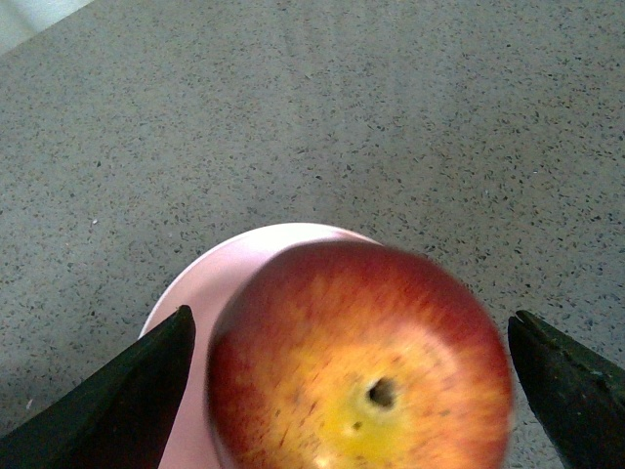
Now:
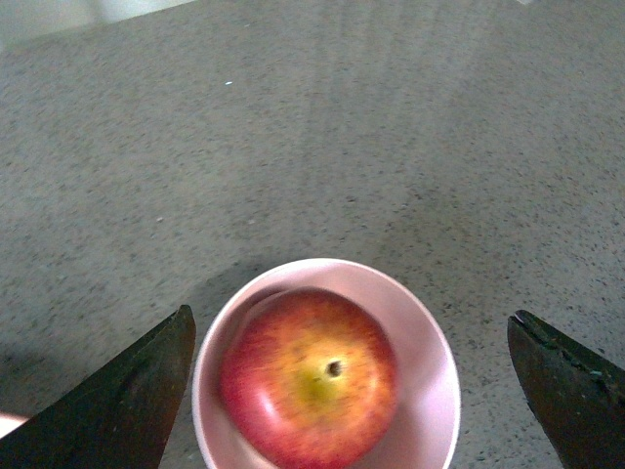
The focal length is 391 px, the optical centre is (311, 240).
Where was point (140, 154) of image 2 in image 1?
[71, 158]
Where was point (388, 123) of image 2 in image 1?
[336, 54]
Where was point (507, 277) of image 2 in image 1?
[501, 195]
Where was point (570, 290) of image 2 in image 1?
[590, 194]
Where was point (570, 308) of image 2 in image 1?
[592, 216]
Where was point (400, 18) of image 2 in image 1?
out of view
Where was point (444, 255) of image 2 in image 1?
[417, 187]
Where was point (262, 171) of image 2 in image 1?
[197, 143]
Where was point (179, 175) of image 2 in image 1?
[111, 170]
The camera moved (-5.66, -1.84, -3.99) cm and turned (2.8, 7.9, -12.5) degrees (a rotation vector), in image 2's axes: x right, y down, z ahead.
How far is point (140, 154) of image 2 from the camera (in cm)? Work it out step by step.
Match in image 1: (71, 158)
Lens distortion: small
Corrected for the turn = (71, 158) rotated by (-2.8, -7.9, 12.5) degrees = (18, 110)
Shift in x = 18 - 140 = -122 px
Pixels from centre = 18 - 311 = -293 px
Depth = (focal length × move right - pixels from centre × move ahead) / shift = (391 × (-5.66) - (-293) × (-3.99)) / (-122) = (-2213.06 - 1169.07) / (-122) = -3382.13 / (-122) = 27.7 cm
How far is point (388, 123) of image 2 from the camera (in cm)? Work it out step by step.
Match in image 1: (336, 54)
Lens distortion: small
Corrected for the turn = (336, 54) rotated by (-2.8, -7.9, 12.5) degrees = (319, 82)
Shift in x = 319 - 388 = -69 px
Pixels from centre = 319 - 311 = 8 px
Depth = (focal length × move right - pixels from centre × move ahead) / shift = (391 × (-5.66) - 8 × (-3.99)) / (-69) = (-2213.06 - (-31.92)) / (-69) = -2181.14 / (-69) = 31.6 cm
